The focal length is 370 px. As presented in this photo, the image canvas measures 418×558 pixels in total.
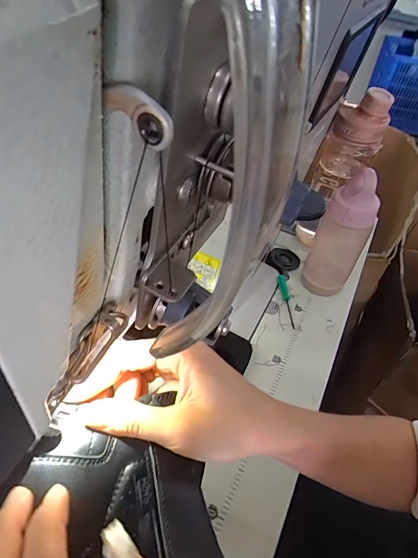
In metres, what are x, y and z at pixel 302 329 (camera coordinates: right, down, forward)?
(0.135, 0.073, 0.534)

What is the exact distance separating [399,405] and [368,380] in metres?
0.166

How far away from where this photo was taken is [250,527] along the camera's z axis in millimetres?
360

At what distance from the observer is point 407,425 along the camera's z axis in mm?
351

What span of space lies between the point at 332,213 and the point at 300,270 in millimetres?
141

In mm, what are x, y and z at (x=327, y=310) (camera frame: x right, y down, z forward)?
(179, 47, 558)

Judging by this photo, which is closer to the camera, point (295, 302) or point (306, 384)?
point (306, 384)

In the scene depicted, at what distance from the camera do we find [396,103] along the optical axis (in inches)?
83.49

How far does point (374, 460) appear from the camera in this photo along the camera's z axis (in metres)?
0.306

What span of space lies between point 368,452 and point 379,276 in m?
0.532

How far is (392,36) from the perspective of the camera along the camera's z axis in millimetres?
2214

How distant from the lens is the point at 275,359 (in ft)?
1.630

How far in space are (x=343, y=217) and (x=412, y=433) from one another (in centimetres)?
25.6

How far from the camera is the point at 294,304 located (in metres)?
0.564

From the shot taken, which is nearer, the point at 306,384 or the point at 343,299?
the point at 306,384

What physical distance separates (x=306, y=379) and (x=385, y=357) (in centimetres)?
52.0

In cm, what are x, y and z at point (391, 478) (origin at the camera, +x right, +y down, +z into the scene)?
(15.8, 17.2, 31.9)

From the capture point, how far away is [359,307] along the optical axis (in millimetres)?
822

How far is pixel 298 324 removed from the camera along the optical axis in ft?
1.767

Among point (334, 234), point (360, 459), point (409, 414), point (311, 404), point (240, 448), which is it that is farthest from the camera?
point (409, 414)

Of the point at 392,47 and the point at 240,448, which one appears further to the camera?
the point at 392,47

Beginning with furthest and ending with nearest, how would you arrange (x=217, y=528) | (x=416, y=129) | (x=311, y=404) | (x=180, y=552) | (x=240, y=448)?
(x=416, y=129) → (x=311, y=404) → (x=217, y=528) → (x=240, y=448) → (x=180, y=552)

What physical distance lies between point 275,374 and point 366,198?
251mm
